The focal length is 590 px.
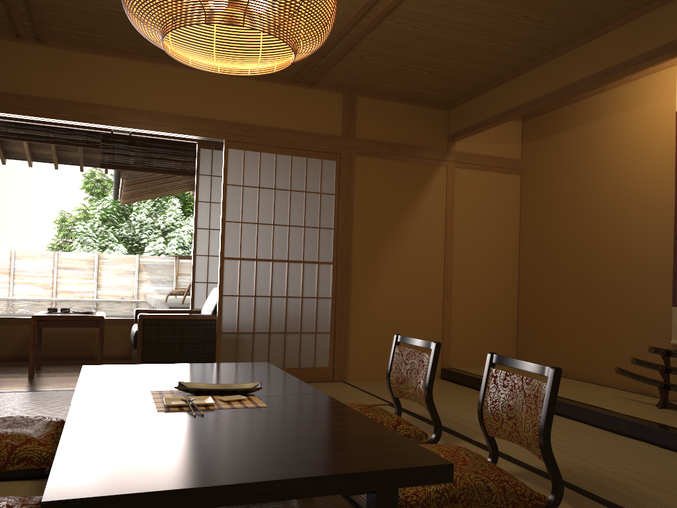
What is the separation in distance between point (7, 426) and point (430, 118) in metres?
4.15

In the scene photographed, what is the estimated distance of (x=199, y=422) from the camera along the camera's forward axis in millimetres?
1932

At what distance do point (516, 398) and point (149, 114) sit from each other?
3.41 meters

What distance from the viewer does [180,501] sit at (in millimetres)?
1314

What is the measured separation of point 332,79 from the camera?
4.81 meters

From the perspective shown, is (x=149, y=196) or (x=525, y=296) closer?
(x=525, y=296)

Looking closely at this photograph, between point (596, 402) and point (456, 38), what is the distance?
8.57ft

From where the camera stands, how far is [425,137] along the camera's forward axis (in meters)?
5.31

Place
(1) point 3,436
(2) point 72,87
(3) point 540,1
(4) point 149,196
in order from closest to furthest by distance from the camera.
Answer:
(1) point 3,436
(3) point 540,1
(2) point 72,87
(4) point 149,196

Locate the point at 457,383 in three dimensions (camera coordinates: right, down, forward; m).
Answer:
(1.02, 1.02, 5.04)

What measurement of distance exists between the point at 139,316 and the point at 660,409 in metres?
3.83

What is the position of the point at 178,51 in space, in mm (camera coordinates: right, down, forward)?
(-670, -900, 2461)

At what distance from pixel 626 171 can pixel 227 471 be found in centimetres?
414

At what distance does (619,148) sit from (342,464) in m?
4.02

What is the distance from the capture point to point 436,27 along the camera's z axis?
3.78 metres

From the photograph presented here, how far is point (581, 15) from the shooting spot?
3.56m

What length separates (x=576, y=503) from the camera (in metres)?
2.30

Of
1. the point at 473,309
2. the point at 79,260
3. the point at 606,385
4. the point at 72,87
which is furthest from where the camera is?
the point at 79,260

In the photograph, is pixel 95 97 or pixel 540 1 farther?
pixel 95 97

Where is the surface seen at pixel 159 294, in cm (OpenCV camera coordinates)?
(-363, 59, 1191)

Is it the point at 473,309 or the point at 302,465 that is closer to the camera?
the point at 302,465

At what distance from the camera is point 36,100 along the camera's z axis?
416 cm

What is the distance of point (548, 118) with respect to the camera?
5364 mm
